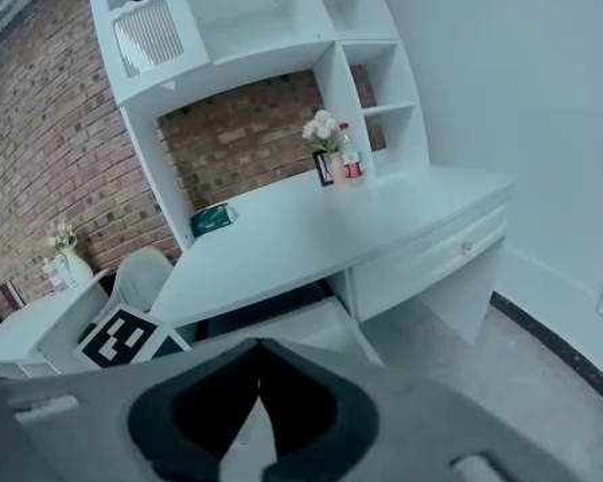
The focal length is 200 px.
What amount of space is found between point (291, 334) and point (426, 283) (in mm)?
331

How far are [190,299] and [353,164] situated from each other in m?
0.663

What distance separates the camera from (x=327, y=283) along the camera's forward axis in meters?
0.556

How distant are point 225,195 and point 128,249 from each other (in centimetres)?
58.5

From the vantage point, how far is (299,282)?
33.9cm

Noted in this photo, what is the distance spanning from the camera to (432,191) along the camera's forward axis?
0.538m

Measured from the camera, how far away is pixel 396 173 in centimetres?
80.4

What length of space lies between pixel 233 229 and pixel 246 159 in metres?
0.370

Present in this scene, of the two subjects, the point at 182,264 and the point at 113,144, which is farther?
the point at 113,144

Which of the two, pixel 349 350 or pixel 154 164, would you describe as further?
pixel 154 164

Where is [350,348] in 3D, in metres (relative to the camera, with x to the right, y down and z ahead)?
(0.103, 0.211, 0.383)

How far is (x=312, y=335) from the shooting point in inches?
18.09

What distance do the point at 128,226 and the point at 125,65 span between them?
28.22 inches

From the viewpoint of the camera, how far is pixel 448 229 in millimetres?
414

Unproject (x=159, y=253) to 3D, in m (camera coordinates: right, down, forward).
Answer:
(-0.608, 0.060, 0.739)

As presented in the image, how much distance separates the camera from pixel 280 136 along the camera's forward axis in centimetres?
86.1

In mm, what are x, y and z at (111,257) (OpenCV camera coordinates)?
(-978, 98, 768)

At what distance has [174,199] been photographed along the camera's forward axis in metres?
0.632

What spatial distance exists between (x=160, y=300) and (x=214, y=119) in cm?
77.0

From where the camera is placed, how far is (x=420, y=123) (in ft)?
2.327

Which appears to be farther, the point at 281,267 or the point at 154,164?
the point at 154,164
